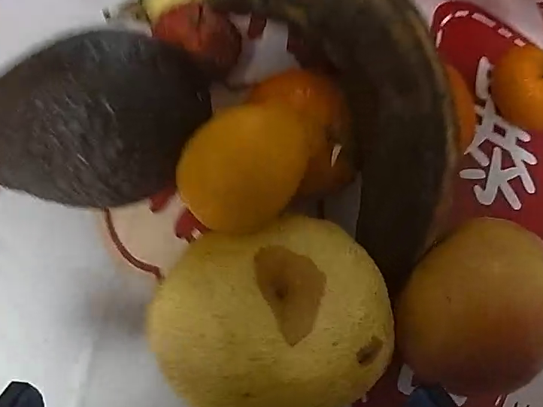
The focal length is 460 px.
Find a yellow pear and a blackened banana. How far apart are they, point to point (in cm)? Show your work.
Yellow pear: at (273, 323), depth ≈ 11.6 cm
Blackened banana: at (374, 82), depth ≈ 11.8 cm
Gap in the image plane ≈ 7.2 cm
Depth gap = 11.8 − 11.6 = 0.2 cm
Straight-line distance = √(gap in the image plane² + depth gap²) = √(7.2² + 0.2²) = 7.2 cm
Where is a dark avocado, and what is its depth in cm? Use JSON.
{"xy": [85, 119], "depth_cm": 11.8}
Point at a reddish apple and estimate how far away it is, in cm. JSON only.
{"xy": [483, 308], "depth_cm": 11.9}
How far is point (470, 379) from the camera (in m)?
0.130
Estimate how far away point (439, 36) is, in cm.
17.6
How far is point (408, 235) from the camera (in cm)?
13.4
